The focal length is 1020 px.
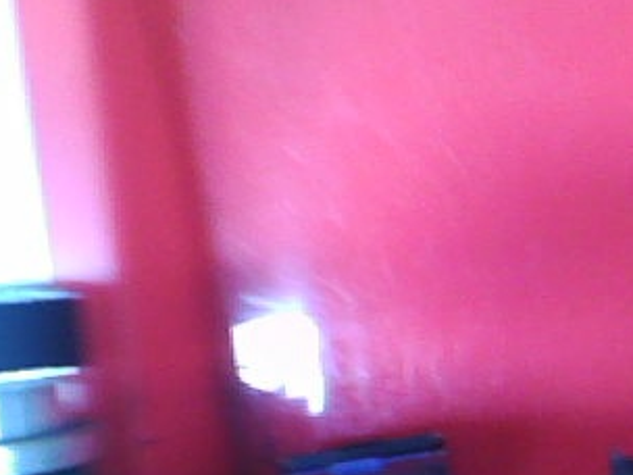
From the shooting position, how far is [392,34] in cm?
18.9

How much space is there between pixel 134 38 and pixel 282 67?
0.089ft

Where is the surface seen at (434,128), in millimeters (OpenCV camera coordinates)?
(22, -20, 188)

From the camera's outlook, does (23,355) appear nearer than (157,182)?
Yes

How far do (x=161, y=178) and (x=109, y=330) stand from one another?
0.132ft

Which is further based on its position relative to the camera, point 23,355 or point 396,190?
point 396,190

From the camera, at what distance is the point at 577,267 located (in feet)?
0.604

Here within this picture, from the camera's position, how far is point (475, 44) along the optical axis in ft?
0.615

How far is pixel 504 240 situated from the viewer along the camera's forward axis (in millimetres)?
186

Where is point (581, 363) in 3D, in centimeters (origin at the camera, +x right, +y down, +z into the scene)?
(4.8, 2.3, 18.3)

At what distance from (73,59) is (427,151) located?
6.4cm

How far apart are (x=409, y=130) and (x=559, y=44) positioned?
0.101ft

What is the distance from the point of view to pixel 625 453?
182mm

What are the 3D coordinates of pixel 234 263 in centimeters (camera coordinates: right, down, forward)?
(-1.5, 0.5, 19.0)

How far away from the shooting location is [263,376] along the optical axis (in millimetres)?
188

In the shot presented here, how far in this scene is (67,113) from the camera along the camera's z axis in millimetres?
169

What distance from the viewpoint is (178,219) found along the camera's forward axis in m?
0.187

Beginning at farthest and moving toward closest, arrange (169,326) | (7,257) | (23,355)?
1. (7,257)
2. (169,326)
3. (23,355)

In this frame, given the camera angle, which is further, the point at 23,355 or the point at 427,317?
the point at 427,317

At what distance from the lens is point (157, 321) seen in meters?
0.169

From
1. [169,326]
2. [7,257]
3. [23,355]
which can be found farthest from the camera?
[7,257]

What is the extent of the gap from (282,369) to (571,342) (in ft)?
0.174

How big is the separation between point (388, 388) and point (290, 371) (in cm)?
1.8
